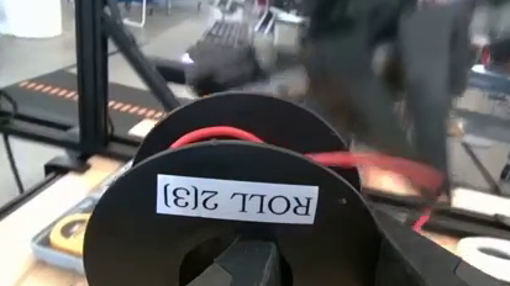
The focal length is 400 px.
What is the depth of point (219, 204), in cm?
9.1
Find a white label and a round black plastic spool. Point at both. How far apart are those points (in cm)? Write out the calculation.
White label: pixel (192, 196), depth ≈ 9.1 cm
Round black plastic spool: pixel (151, 249), depth ≈ 9.5 cm
Offset in the image plane ≈ 1.7 cm
Depth offset = 9.5 − 9.1 = 0.4 cm
Distance = √(offset in the image plane² + depth offset²) = √(1.7² + 0.4²) = 1.7 cm
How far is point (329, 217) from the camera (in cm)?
9.3
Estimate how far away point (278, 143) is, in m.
0.12
